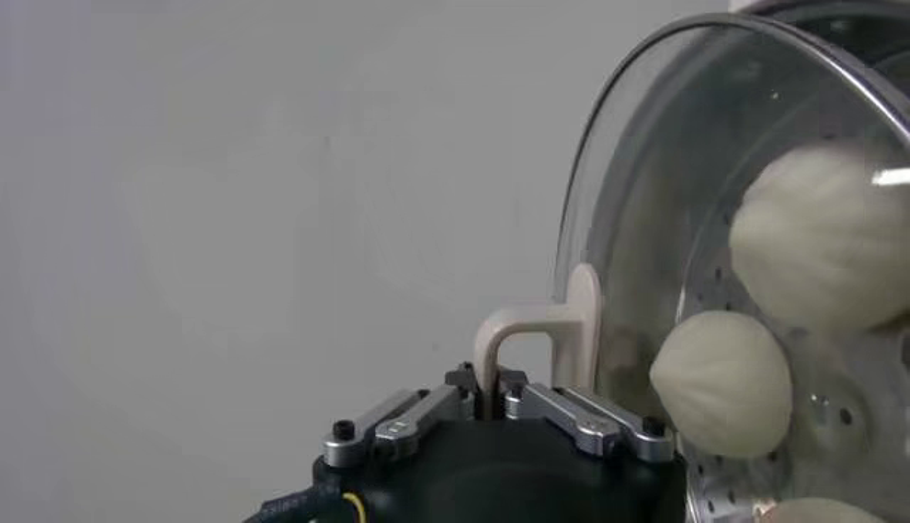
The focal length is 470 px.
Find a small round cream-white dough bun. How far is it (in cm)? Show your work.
Pixel: (721, 384)
Opposite edges: (670, 414), (783, 357)
Size in pixels = sqrt((783 - 670)**2 + (414 - 357)**2) = 127 px
Actual size ~ 6.2 cm
Depth = focal length * actual size / size in pixels = 470 * 6.2 / 127 = 22.9 cm
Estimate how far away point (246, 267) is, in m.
0.53
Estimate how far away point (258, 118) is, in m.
0.51
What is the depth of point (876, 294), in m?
0.16
